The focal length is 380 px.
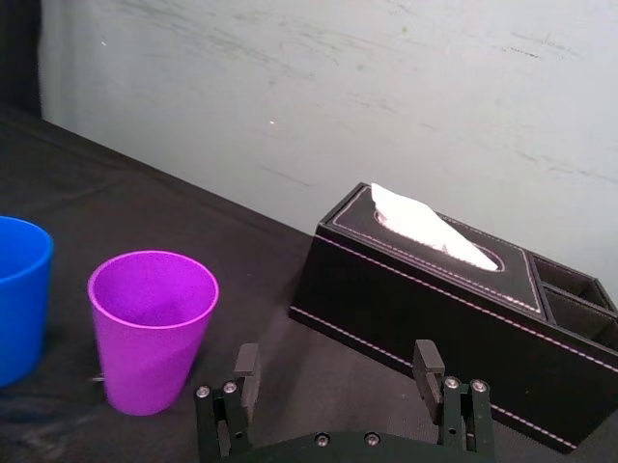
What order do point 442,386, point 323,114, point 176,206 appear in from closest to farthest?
point 442,386
point 176,206
point 323,114

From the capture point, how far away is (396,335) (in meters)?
0.30

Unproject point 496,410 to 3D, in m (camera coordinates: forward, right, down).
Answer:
(0.292, 0.142, 0.134)

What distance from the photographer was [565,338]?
25.0 cm

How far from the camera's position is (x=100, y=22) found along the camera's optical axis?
751mm

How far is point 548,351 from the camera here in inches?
10.16

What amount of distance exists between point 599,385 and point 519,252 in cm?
12.8

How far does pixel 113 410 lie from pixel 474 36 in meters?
0.61

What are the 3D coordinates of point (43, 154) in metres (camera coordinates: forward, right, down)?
(0.454, -0.324, -0.100)

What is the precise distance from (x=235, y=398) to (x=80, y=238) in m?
0.27

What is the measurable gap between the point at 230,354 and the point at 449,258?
183mm

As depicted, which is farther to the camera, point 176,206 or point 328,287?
point 176,206

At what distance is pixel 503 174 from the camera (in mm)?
594

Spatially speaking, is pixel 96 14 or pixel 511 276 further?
pixel 96 14

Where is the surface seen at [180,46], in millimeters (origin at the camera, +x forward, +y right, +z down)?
(709, -249, -359)

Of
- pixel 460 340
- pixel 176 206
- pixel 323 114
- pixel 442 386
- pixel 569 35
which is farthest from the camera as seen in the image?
pixel 323 114

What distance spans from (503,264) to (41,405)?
33.5 centimetres

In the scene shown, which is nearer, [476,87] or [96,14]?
[476,87]

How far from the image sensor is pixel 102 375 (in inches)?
9.26

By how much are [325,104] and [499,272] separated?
0.46 meters

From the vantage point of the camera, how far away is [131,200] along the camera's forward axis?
16.60 inches

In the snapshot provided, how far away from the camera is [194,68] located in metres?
0.71

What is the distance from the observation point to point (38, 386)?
8.66 inches
